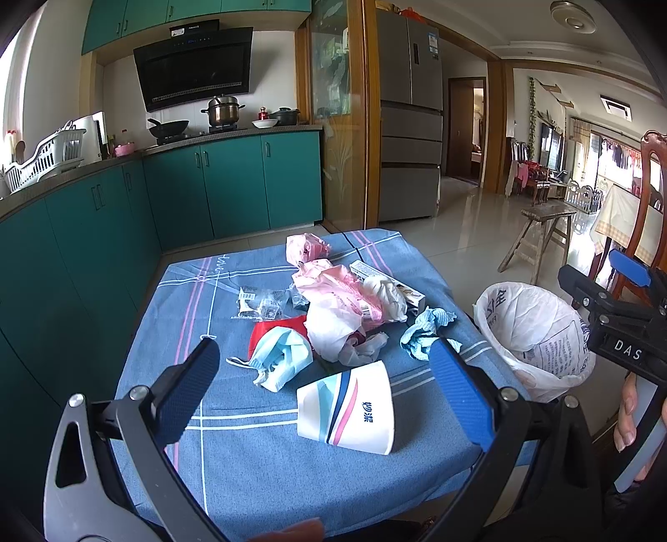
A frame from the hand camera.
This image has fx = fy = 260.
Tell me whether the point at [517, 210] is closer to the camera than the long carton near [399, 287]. no
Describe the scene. A table in a home kitchen holds a pile of litter, including crumpled plastic bags, a face mask and a paper cup on its side. A lined waste bin stands to the right, and gripper jaws reach in from both sides. Behind are a counter with cookware, a tall fridge and an opening to a bright living area.
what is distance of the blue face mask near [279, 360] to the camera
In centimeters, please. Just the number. 25.9
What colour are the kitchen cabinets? Dark teal green
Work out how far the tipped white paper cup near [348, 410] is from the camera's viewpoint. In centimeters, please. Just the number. 20.5
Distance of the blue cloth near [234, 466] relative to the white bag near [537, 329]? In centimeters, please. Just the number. 62.7
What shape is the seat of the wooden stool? Flat and rectangular
